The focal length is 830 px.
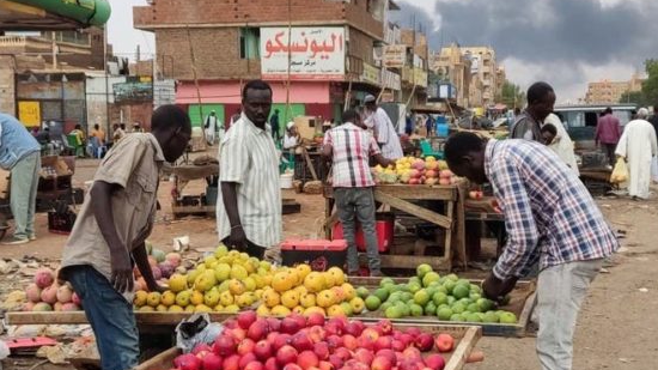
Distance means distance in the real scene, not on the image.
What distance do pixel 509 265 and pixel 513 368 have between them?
2114 millimetres

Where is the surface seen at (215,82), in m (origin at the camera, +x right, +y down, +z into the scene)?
(-5.66, -5.18, 41.85)

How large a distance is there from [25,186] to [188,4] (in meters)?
31.8

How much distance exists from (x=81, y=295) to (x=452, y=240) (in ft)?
20.2

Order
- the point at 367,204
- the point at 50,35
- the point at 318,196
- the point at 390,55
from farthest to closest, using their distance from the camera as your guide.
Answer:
the point at 390,55 > the point at 50,35 > the point at 318,196 > the point at 367,204

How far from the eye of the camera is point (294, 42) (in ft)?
134

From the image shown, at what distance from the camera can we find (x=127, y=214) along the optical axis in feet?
14.1

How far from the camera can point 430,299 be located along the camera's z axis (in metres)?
4.97

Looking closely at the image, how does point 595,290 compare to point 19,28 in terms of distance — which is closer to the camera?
point 595,290

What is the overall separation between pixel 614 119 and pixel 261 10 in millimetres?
25659

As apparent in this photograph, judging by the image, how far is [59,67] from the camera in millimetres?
45587

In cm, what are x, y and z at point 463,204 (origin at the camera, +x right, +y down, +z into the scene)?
(158, 22, 963)

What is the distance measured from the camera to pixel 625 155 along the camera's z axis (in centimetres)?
1718

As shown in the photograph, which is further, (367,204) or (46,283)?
(367,204)

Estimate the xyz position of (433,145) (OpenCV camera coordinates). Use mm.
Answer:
(3107, -1169, 24320)

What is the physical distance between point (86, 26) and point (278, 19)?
2148cm

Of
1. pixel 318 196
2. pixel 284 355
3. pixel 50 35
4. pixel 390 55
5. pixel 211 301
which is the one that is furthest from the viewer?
pixel 390 55

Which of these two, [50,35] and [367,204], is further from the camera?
[50,35]

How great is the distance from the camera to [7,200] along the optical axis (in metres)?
13.1

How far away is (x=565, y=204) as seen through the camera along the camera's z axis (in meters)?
4.19

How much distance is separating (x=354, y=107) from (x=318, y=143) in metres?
11.5

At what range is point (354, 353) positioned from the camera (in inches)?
157

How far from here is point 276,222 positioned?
6.14 meters
